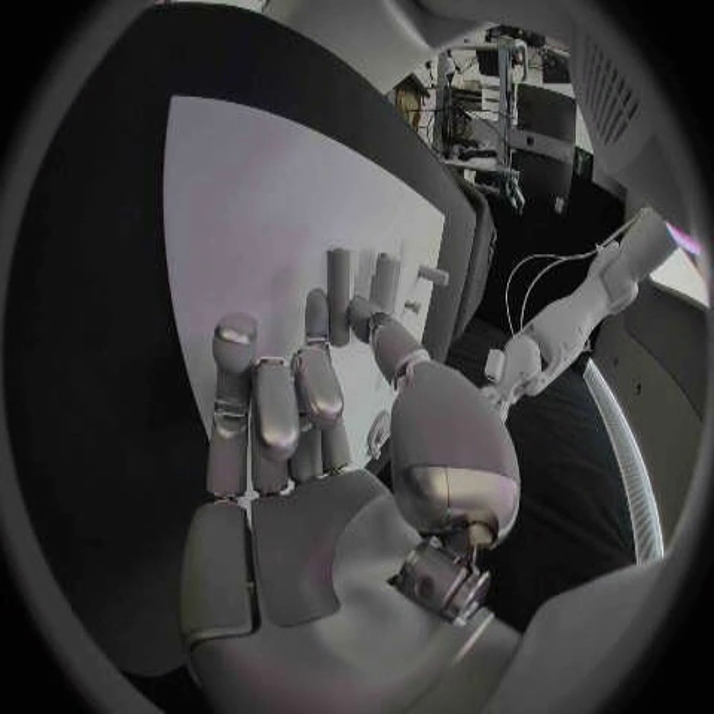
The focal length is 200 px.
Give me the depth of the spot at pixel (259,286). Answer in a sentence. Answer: Looking through the camera, the spot at pixel (259,286) is about 4.4 in away.
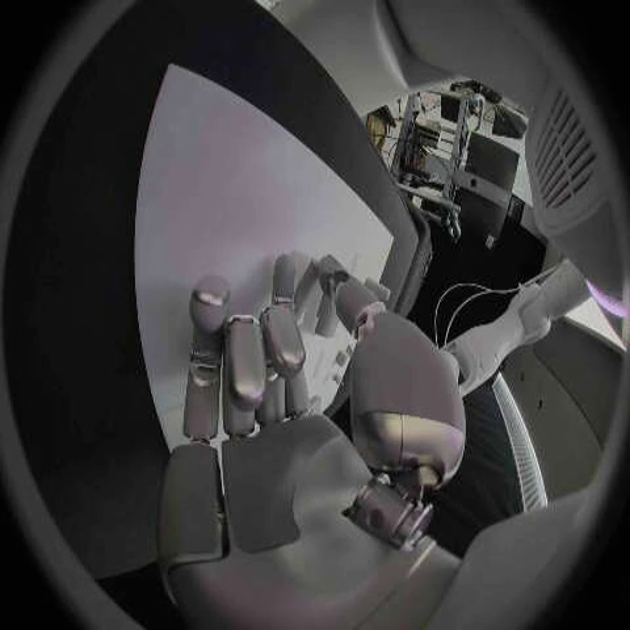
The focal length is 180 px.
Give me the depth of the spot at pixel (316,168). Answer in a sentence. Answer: Looking through the camera, the spot at pixel (316,168) is about 4.8 in away.
